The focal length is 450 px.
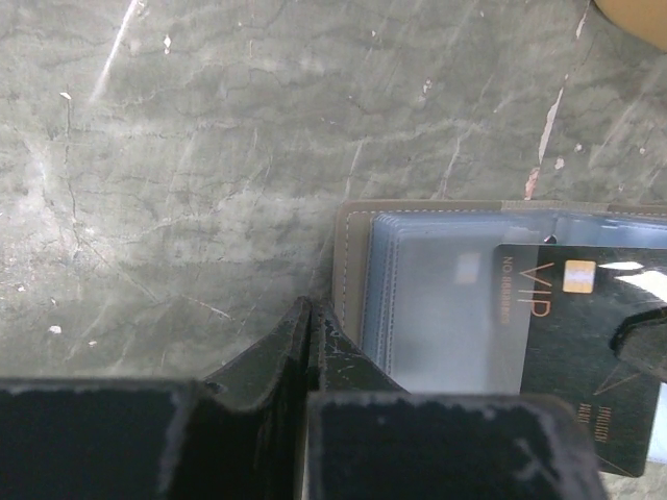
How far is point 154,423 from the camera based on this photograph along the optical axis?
0.033 metres

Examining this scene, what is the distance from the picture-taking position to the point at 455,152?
149 millimetres

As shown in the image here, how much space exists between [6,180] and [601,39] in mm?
188

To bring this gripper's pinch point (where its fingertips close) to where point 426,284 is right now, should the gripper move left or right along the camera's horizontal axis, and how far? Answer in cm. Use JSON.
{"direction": "right", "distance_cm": 3.7}

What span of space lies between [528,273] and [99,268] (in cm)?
13.6

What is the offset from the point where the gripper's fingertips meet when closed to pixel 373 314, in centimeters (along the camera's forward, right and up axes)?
(0.2, 2.0, -0.3)

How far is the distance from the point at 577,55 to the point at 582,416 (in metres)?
0.123

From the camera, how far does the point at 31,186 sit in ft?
0.399

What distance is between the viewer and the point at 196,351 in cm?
14.8

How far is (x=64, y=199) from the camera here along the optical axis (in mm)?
124

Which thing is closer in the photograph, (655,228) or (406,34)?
(406,34)

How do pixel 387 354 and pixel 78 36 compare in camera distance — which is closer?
pixel 78 36

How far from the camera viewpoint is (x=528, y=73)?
14.7 cm

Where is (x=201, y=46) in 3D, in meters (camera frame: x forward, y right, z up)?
(0.122, -0.036, 0.055)

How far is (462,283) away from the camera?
15.0 centimetres

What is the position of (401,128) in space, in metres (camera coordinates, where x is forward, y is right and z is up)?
(0.142, 0.022, 0.038)

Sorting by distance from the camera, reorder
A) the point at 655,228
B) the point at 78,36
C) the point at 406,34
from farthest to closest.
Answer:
the point at 655,228 > the point at 406,34 > the point at 78,36

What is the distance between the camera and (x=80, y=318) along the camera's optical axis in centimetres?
13.5

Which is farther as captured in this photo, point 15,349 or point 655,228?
point 655,228

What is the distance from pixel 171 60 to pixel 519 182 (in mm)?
119

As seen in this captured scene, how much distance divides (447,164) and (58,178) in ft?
0.384

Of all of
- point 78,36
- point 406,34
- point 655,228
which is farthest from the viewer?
point 655,228

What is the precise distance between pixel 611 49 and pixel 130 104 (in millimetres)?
155

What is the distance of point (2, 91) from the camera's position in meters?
0.113

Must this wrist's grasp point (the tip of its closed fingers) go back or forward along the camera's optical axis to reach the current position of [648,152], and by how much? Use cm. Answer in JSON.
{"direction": "forward", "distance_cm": 2.0}

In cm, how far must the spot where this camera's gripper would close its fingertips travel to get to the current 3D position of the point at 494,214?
6.9

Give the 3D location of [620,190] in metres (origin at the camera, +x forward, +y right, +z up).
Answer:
(0.171, 0.109, 0.023)
